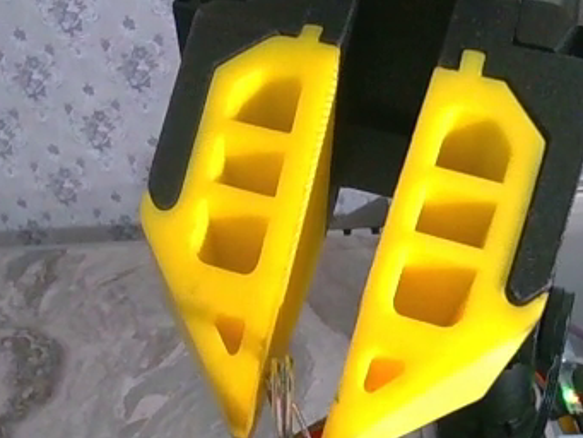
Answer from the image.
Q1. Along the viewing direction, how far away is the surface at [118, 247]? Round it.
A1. Around 70 cm.

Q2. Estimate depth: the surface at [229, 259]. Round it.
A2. Around 11 cm.

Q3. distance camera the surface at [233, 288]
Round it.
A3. Around 10 cm.

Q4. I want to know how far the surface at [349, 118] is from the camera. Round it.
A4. Around 15 cm.

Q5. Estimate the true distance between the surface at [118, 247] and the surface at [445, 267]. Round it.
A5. Around 63 cm.

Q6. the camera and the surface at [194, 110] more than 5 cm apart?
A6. Yes.

